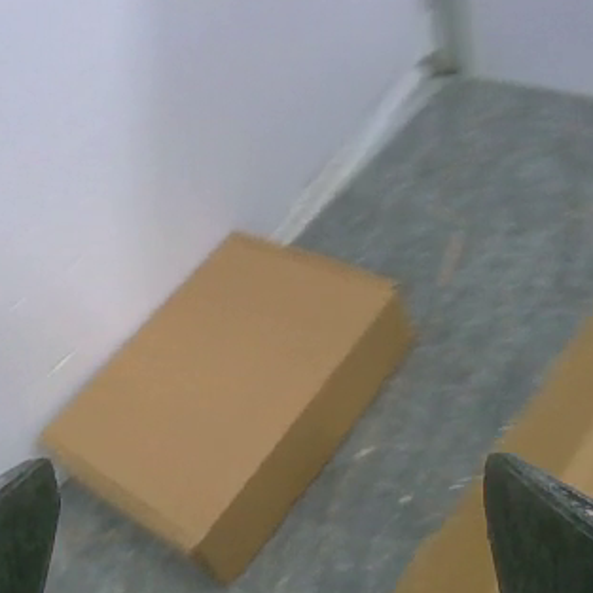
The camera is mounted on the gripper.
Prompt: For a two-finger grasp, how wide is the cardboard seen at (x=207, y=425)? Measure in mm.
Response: About 264 mm across.

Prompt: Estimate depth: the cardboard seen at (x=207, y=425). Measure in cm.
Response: Roughly 55.4 cm.

